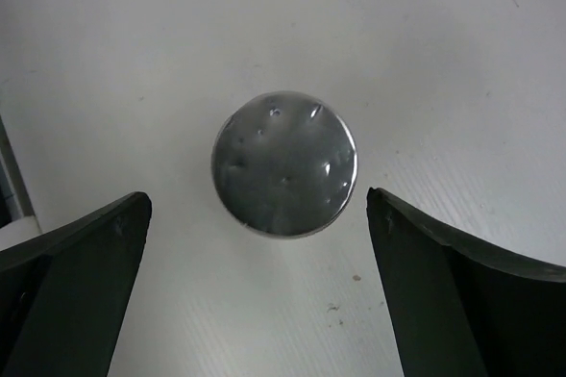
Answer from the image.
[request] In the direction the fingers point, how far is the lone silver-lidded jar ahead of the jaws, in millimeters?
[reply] 7
